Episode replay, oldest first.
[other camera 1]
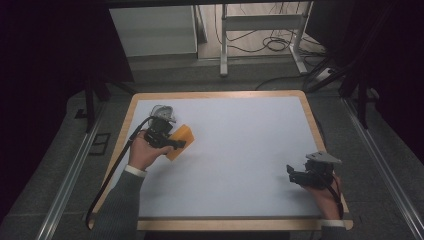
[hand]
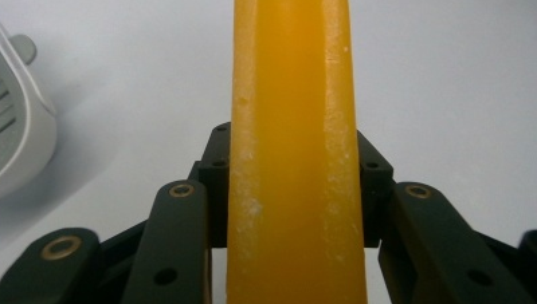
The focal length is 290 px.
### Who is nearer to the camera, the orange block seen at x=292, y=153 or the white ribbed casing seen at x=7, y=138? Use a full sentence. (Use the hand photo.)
Weighing the orange block seen at x=292, y=153 against the white ribbed casing seen at x=7, y=138 for camera distance, the nearer is the orange block.

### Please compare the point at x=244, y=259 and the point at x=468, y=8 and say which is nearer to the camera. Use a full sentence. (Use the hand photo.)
Between the point at x=468, y=8 and the point at x=244, y=259, the nearer to the camera turns out to be the point at x=244, y=259.

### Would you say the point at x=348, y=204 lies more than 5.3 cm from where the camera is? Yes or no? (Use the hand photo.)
Yes.

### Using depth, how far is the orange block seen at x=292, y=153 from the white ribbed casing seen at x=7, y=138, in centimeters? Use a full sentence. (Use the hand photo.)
The 3D distance between the orange block seen at x=292, y=153 and the white ribbed casing seen at x=7, y=138 comes to 16.7 cm.

